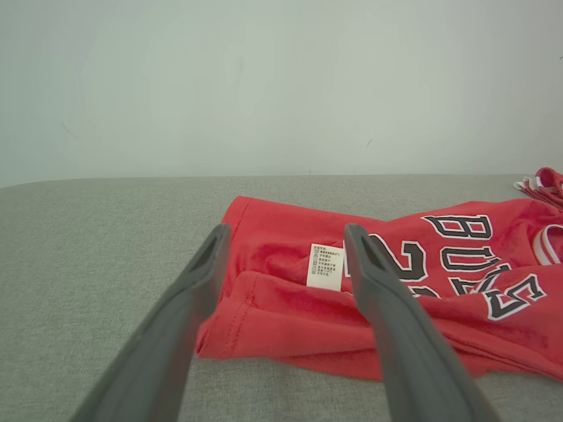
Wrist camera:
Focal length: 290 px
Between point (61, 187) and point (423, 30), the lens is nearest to point (61, 187).
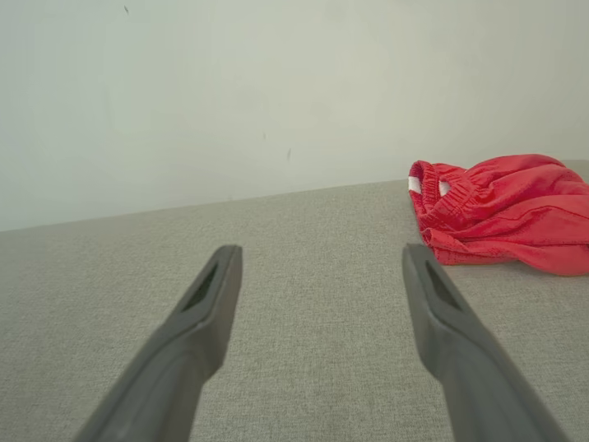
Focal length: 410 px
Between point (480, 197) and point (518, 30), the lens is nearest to point (480, 197).
